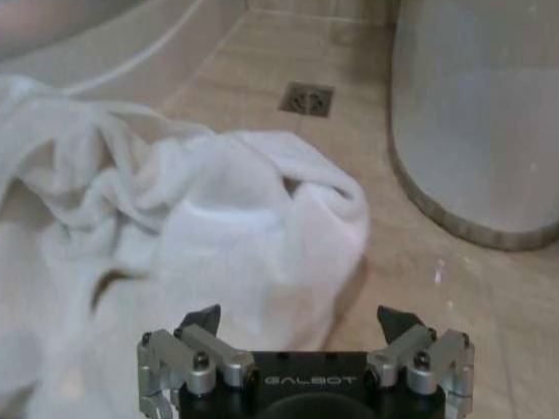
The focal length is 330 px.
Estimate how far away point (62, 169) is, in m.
0.416
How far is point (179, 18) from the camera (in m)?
0.707
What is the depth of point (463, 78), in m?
0.385
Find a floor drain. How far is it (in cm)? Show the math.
Pixel: (307, 97)
Opposite edges: (283, 96), (331, 102)
Size in the image = sqrt((331 - 283)**2 + (102 - 96)**2) = 48 px
Physical size ~ 10.4 cm
Depth = focal length * physical size / size in the image = 330 * 10.4 / 48 = 71.5 cm
